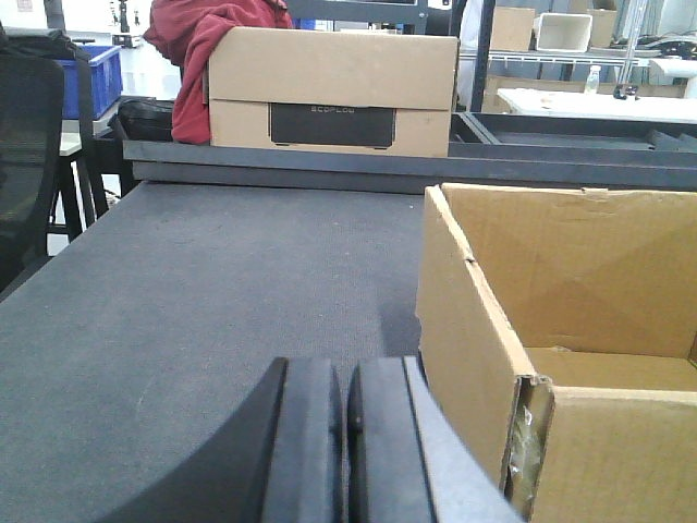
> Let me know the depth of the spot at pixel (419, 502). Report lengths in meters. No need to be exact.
Close to 0.07 m.
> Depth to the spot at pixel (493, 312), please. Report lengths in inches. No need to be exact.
The depth is 12 in.
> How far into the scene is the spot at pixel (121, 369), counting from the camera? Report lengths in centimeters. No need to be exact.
It's roughly 53 cm from the lens.
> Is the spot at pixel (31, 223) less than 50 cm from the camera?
no
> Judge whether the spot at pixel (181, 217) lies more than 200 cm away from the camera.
no
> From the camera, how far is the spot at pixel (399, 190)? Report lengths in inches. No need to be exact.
It's about 40 in away.
